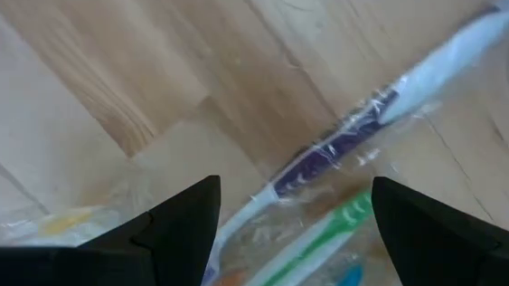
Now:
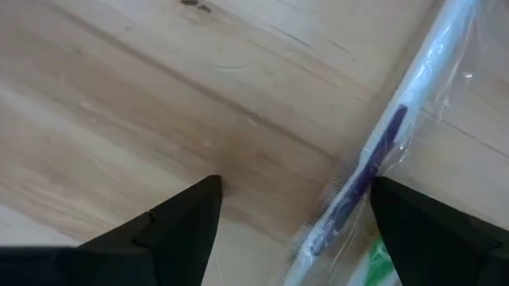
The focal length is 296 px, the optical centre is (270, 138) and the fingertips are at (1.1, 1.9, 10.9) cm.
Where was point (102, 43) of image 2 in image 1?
out of view
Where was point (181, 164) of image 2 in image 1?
[209, 69]
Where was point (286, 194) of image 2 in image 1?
[282, 132]
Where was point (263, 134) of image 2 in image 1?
[288, 73]
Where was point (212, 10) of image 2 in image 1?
out of view
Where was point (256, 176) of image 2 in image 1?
[266, 106]
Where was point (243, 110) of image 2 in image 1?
[282, 47]
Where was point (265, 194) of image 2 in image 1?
[266, 125]
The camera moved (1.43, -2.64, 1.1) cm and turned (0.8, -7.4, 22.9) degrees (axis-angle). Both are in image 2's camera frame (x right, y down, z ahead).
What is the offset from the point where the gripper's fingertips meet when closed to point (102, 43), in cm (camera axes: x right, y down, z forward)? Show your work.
Same point in image 1: out of view, so can't triangulate
Depth by eye ≈ 10.0 cm
Right of the camera = (x − centre x) × depth / focal length = (102 − 270) × 10.0 / 296 = -5.7 cm
Down from the camera = (y − centre y) × depth / focal length = (43 − 138) × 10.0 / 296 = -3.2 cm
Offset = (right, down, depth) − fingertips = (-5.7, -3.2, 10.0) − (1.1, 1.9, 10.9) = (-6.8, -5.1, -0.9) cm
Between the fingers? no
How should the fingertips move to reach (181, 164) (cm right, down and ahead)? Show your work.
Same point in image 1: (209, 69)
Lens distortion: small
Corrected for the turn = (209, 69) rotated by (-0.8, 7.4, -22.9) degrees = (227, 96)
Parallax in y = 96 − 164 = -68 px
Pixels from centre = 96 − 138 = -42 px
Depth = (focal length × move down − pixels from centre × move ahead) / parallax = (296 × (-2.64) − (-42) × 1.1) / (-68) = (-781.44 − (-46.2)) / (-68) = -735.24 / (-68) = 10.8 cm
Right of the camera = (x − centre x) × depth / focal length = (181 − 270) × 10.8 / 296 = -3.2 cm
Down from the camera = (y − centre y) × depth / focal length = (164 − 138) × 10.8 / 296 = 0.9 cm
Offset = (right, down, depth) − fingertips = (-3.2, 0.9, 10.8) − (1.1, 1.9, 10.9) = (-4.3, -1.0, -0.1) cm
Between the fingers? maybe
